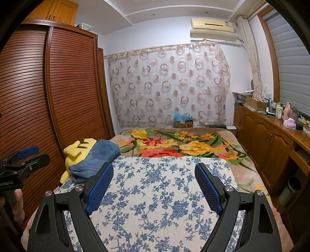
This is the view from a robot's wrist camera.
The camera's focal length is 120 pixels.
Give an estimate of the distance between the spot at pixel (145, 87) and the spot at pixel (99, 42).
Options: 1.37 m | 2.99 m
Answer: 1.37 m
Give an estimate of the distance between the spot at pixel (213, 149) and the spot at pixel (223, 70).
Options: 1.48 m | 2.46 m
Answer: 1.48 m
Give an estimate of the distance between the spot at pixel (186, 184) and the spot at pixel (97, 183).
Options: 0.20 m | 0.38 m | 0.11 m
Answer: 0.38 m
